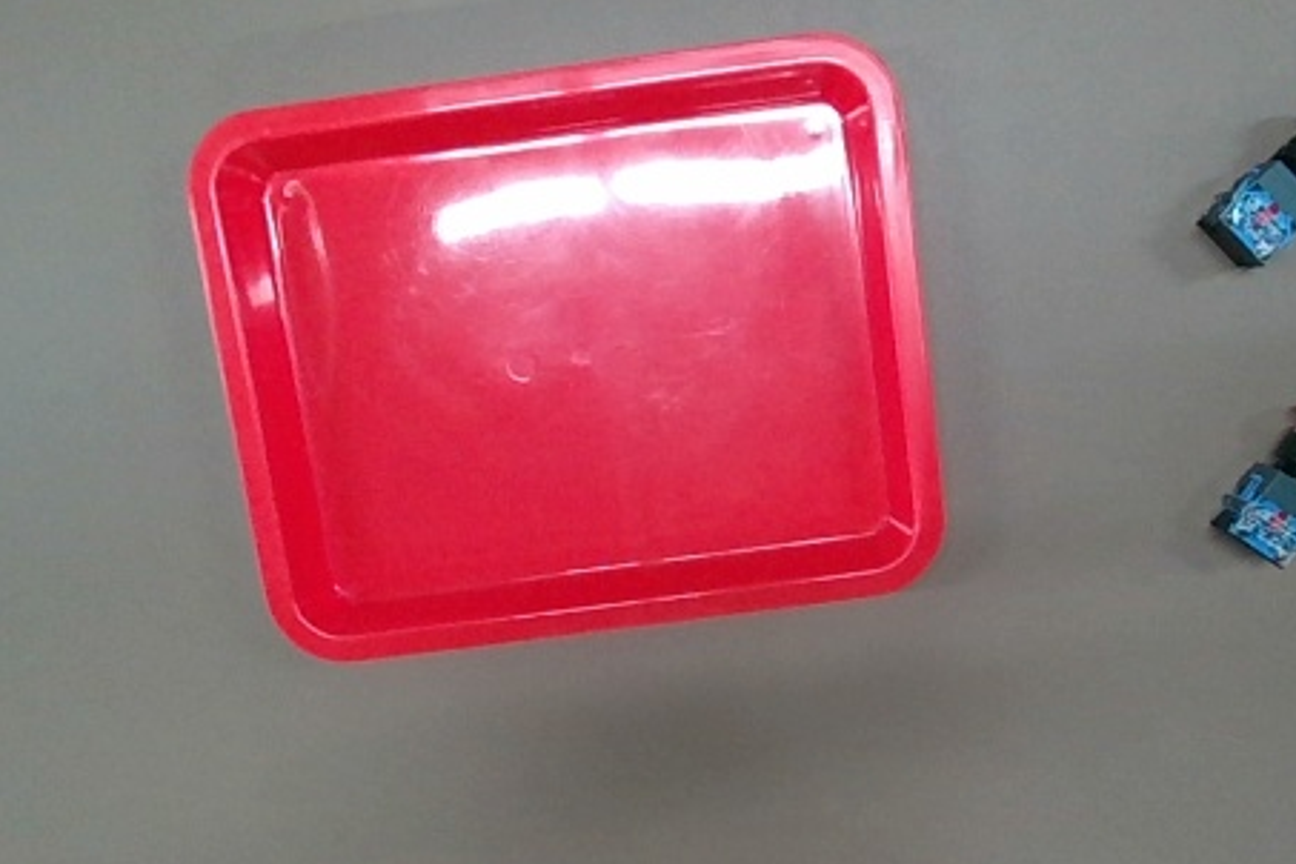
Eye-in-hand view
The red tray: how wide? Best guess: 33.0 cm.
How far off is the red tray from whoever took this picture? Its depth is about 54.7 cm.
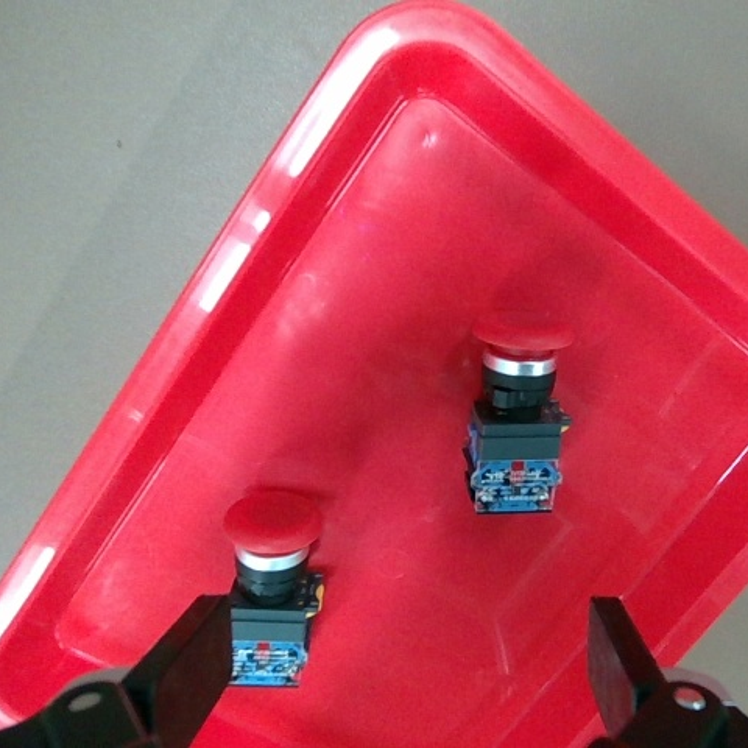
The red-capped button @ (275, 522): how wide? Best guess: 3.8 cm.
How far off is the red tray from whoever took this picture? Its depth is about 23.2 cm.
